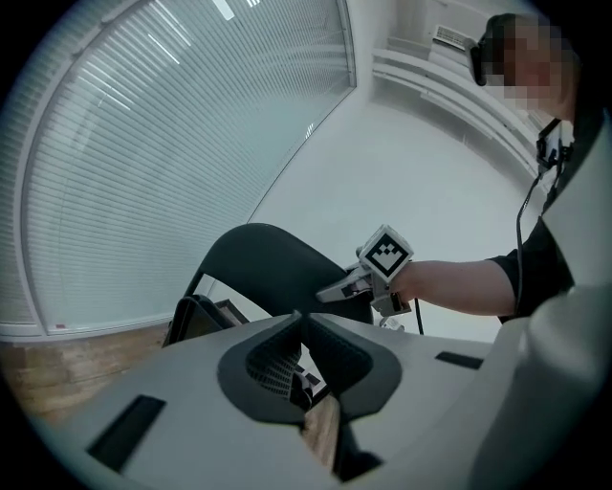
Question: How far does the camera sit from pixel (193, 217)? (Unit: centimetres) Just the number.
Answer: 61.6

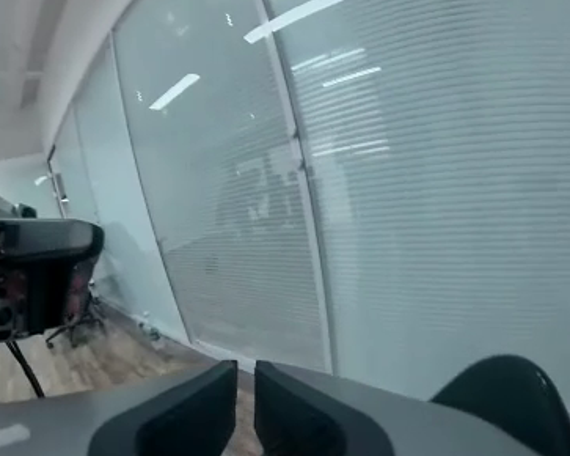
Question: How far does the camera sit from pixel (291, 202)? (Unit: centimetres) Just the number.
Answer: 91.8

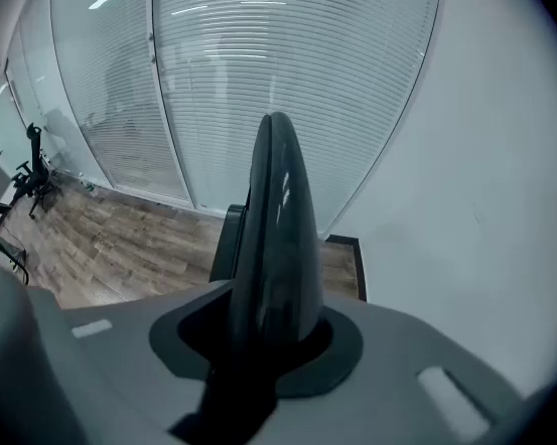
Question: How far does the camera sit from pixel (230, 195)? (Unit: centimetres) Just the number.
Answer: 102.8

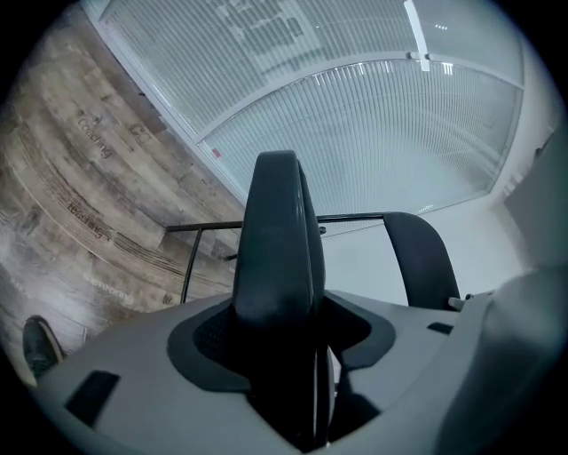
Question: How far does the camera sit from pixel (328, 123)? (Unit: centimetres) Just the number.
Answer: 49.3

